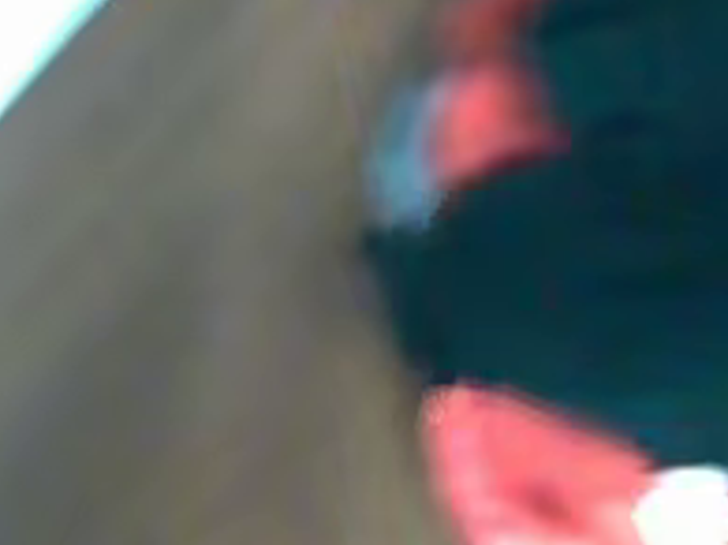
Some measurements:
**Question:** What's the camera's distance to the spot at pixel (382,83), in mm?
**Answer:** 535

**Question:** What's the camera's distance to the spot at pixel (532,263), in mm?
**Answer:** 328

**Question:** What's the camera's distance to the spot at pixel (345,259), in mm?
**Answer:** 524

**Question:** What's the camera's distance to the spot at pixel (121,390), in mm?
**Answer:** 573

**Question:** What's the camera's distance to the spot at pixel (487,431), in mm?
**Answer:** 381

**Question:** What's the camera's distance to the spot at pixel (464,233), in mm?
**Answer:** 347

